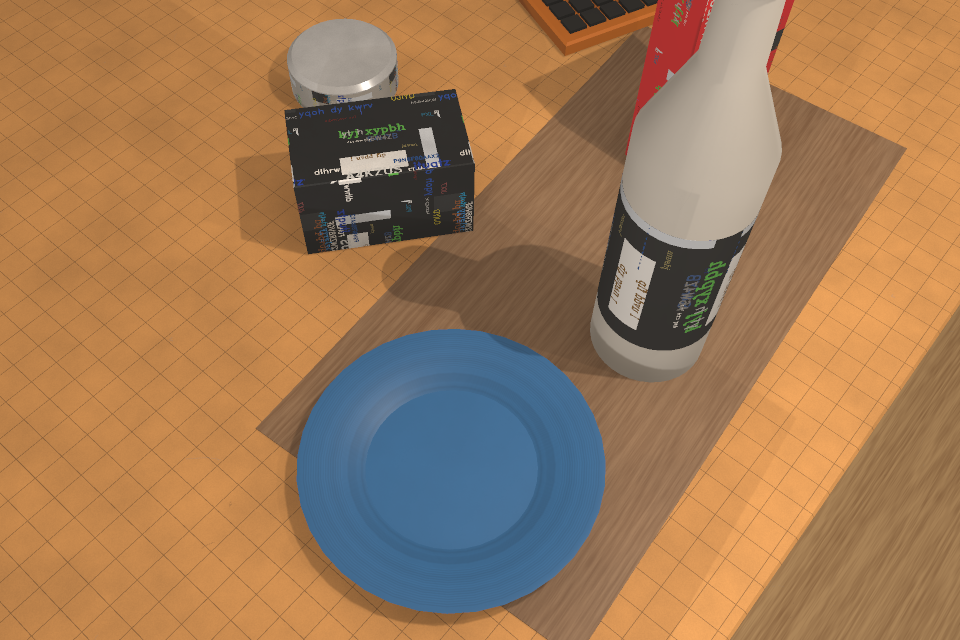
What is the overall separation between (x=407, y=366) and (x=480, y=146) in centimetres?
20.9

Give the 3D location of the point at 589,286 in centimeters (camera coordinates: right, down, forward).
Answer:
(7.6, -2.3, 66.3)

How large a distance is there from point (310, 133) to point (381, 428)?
0.669ft

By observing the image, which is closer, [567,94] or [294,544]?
[294,544]

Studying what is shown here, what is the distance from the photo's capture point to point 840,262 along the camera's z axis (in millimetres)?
680

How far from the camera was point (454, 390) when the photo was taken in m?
0.61

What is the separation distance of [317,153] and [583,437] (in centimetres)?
25.3

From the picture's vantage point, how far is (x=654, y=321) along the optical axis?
564 mm

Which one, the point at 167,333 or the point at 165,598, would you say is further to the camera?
the point at 167,333

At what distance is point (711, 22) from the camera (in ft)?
1.39

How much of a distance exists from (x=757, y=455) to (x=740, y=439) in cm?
1.4

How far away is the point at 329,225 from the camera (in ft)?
2.13

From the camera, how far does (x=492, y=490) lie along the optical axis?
0.57 m

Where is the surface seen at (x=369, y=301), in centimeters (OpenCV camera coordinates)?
(-7.6, -1.3, 65.3)

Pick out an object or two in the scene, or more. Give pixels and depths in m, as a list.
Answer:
- plate [451, 471]: 0.581 m

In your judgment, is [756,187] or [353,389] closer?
[756,187]

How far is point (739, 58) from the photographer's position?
0.42 m

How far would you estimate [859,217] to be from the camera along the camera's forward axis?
70.2 cm
